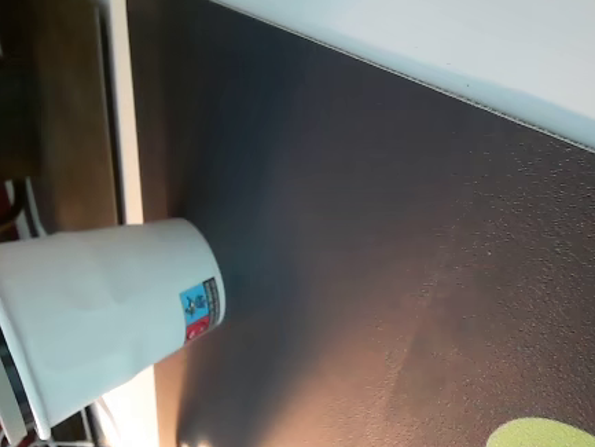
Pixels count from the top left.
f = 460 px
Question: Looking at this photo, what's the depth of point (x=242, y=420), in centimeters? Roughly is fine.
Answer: roughly 21 centimeters

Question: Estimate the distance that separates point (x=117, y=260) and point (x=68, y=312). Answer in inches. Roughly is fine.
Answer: roughly 1 inch

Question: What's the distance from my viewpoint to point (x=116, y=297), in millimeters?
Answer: roughly 147 millimeters

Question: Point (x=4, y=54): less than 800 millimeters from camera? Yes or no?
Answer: yes

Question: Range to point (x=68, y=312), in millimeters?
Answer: roughly 134 millimeters

